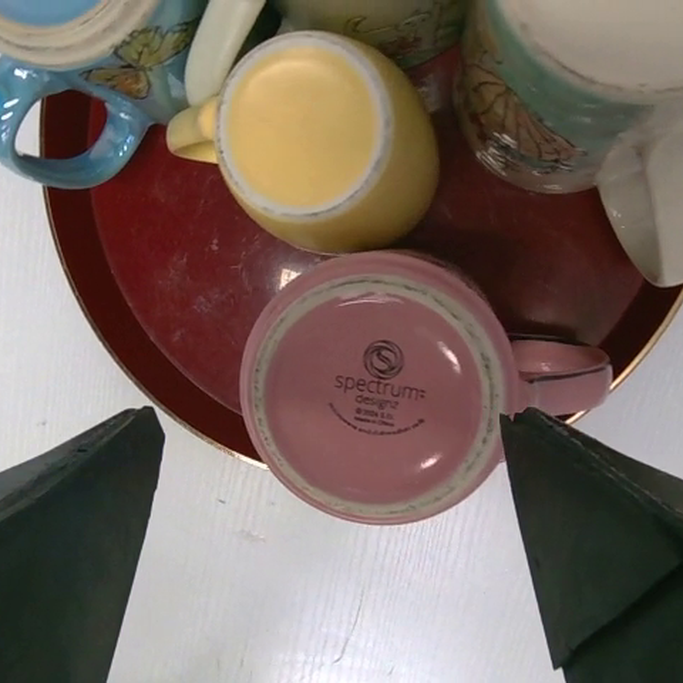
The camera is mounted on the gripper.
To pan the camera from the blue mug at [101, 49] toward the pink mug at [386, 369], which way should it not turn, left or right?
left
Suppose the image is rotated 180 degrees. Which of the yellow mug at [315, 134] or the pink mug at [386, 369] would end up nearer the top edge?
the pink mug
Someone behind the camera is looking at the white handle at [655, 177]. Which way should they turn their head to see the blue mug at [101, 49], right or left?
left
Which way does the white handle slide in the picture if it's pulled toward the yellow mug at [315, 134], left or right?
left
